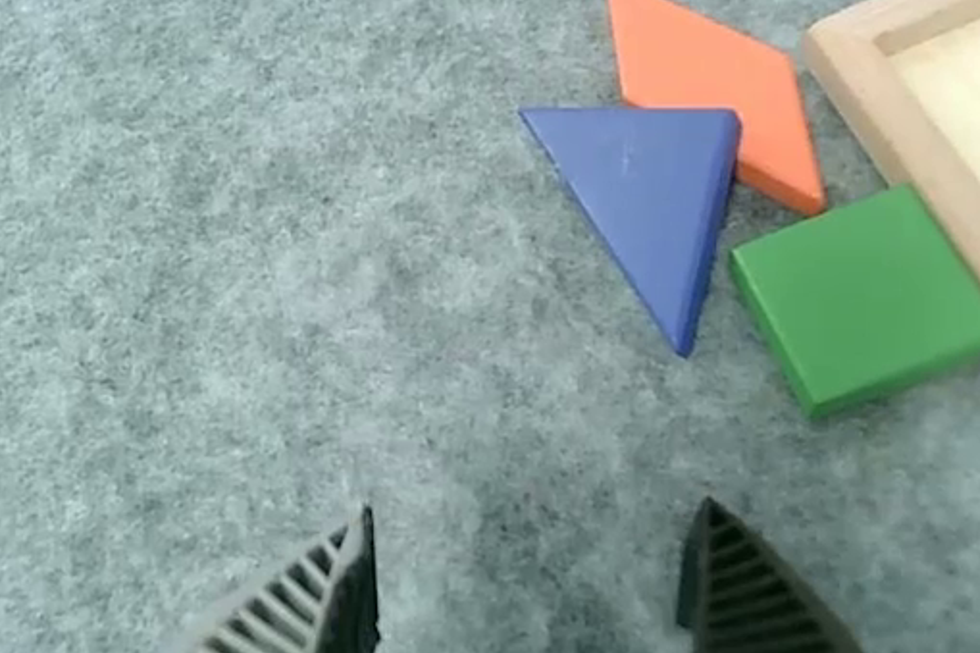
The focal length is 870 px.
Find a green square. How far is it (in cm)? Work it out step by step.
Location: (865, 295)
Endpoints: (765, 337), (964, 262)
Size in the image = sqrt((964 - 765)**2 + (337 - 262)**2) = 213 px
Real size ~ 3.7 cm
Distance from the camera = focal length * real size / size in the image = 870 * 3.7 / 213 = 15.1 cm
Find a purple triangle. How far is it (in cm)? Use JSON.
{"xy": [653, 187], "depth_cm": 17.3}
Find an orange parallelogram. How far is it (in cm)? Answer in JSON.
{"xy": [711, 66], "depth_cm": 18.4}
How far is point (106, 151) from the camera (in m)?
0.221
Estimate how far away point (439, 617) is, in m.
0.162
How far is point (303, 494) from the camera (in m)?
0.177
